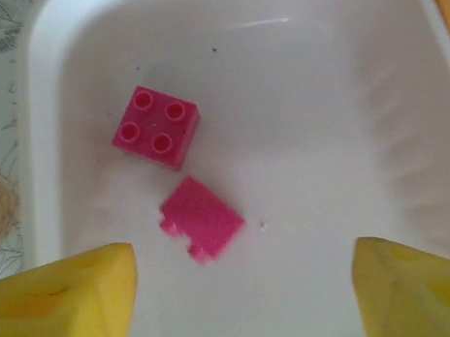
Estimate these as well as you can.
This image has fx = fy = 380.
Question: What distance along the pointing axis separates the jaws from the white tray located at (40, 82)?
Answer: 0.070 m ahead.

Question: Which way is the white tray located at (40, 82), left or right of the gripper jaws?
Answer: Pretty sure it's left.

